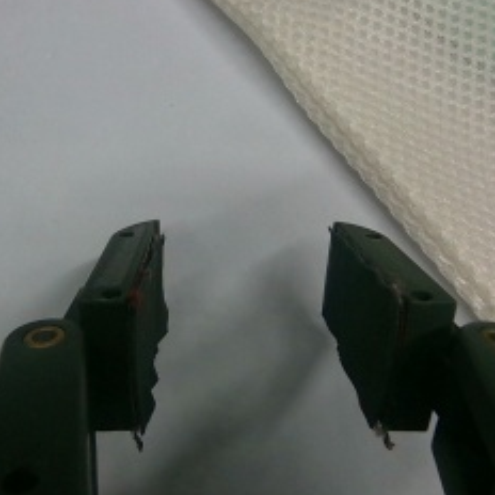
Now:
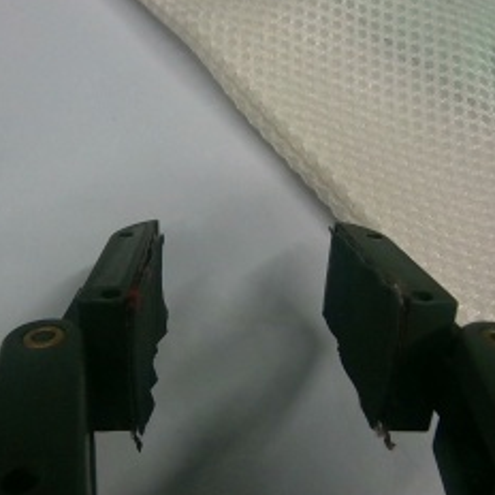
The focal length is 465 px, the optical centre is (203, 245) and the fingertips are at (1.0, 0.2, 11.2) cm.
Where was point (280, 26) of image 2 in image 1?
[346, 22]
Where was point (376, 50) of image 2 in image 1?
[441, 51]
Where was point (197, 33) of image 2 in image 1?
[260, 24]
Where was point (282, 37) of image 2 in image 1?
[347, 33]
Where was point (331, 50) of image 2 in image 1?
[395, 48]
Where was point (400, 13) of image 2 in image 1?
[467, 16]
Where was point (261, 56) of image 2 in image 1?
[325, 51]
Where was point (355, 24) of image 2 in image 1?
[421, 24]
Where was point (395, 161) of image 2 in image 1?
[456, 164]
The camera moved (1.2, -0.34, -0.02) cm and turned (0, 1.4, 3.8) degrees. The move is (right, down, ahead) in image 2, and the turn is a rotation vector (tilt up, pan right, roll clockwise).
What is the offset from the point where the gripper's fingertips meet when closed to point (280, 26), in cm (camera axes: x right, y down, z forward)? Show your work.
In image 1: (346, 22)
Lens distortion: small
Corrected for the turn = (346, 22) rotated by (0, -1.4, -3.8) degrees = (319, 15)
Parallax in x = 319 − 280 = 39 px
Pixels from centre = 319 − 203 = 116 px
Depth = (focal length × move right − pixels from centre × move ahead) ÷ parallax = (465 × 1.2 − 116 × (-0.02)) ÷ 39 = (558 − (-2.32)) ÷ 39 = 560.32 ÷ 39 = 14.4 cm
Right of the camera = (x − centre x) × depth ÷ focal length = (280 − 203) × 14.4 ÷ 465 = 2.4 cm
Down from the camera = (y − centre y) × depth ÷ focal length = (26 − 245) × 14.4 ÷ 465 = -6.8 cm
Offset = (right, down, depth) − fingertips = (2.4, -6.8, 14.4) − (1.0, 0.2, 11.2) = (1.4, -7.0, 3.2) cm
If I closed now, would that point be between the fingertips? no
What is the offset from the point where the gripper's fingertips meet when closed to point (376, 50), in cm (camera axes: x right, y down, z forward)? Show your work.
In image 1: (441, 51)
Lens distortion: small
Corrected for the turn = (441, 51) rotated by (0, -1.4, -3.8) degrees = (414, 38)
Parallax in x = 414 − 376 = 38 px
Pixels from centre = 414 − 203 = 211 px
Depth = (focal length × move right − pixels from centre × move ahead) ÷ parallax = (465 × 1.2 − 211 × (-0.02)) ÷ 38 = (558 − (-4.22)) ÷ 38 = 562.22 ÷ 38 = 14.8 cm
Right of the camera = (x − centre x) × depth ÷ focal length = (376 − 203) × 14.8 ÷ 465 = 5.5 cm
Down from the camera = (y − centre y) × depth ÷ focal length = (50 − 245) × 14.8 ÷ 465 = -6.2 cm
Offset = (right, down, depth) − fingertips = (5.5, -6.2, 14.8) − (1.0, 0.2, 11.2) = (4.5, -6.4, 3.6) cm
If I closed now, would that point be between the fingertips? no
